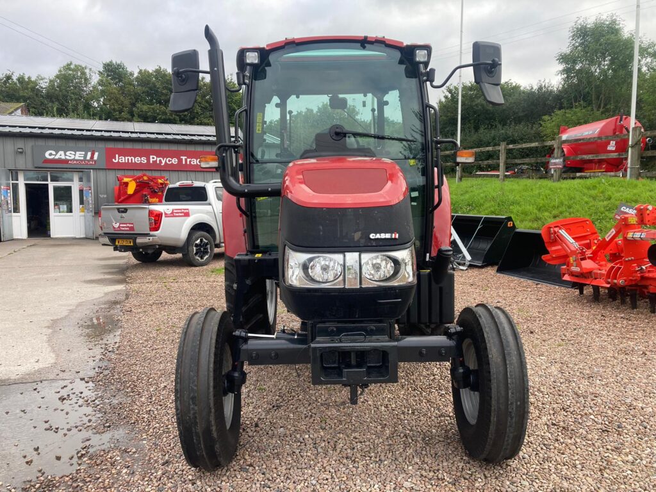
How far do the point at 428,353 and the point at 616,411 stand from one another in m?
1.72

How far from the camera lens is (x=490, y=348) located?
265 centimetres

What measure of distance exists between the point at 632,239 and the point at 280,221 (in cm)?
471

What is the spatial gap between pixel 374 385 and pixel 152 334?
2.94 m

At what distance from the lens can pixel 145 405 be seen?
3807mm

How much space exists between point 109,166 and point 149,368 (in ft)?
53.2

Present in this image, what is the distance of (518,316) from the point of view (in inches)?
244

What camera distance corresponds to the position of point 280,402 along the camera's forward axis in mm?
3754

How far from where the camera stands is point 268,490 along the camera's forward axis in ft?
8.76

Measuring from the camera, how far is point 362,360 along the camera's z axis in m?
2.67

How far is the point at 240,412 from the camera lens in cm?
314

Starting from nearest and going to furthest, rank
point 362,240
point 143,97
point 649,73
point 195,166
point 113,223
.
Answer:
point 362,240 → point 113,223 → point 195,166 → point 649,73 → point 143,97

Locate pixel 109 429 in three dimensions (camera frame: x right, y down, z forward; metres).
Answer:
(-1.49, 1.25, 3.46)

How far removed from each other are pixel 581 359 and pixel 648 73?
37.6 m

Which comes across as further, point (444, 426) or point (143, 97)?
point (143, 97)

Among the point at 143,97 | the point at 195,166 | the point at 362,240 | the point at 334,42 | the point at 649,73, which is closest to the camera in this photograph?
the point at 362,240

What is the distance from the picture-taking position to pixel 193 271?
1070 cm

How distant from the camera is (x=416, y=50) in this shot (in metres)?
3.57

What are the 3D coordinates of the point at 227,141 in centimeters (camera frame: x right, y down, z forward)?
(-59, -62, 300)

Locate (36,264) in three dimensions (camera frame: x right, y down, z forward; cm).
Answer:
(-688, 43, 1202)

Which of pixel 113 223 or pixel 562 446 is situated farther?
pixel 113 223

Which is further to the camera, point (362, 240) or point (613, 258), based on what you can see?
point (613, 258)

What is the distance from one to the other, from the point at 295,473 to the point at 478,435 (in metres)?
1.02
